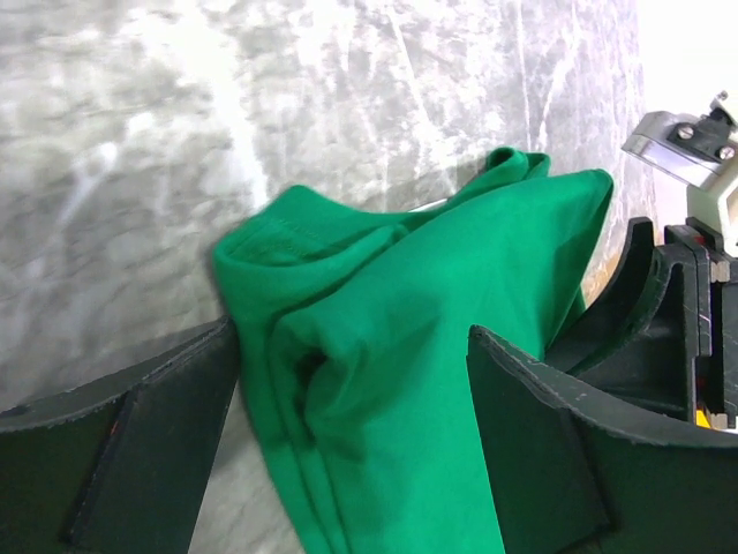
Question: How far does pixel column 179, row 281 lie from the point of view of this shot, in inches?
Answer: 5.5

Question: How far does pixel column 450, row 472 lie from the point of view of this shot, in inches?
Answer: 7.8

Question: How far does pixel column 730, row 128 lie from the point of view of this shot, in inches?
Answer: 7.9

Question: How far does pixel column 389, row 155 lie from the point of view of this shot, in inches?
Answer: 8.4

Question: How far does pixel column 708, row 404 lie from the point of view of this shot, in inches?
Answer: 8.8

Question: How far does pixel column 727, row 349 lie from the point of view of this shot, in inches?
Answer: 8.2

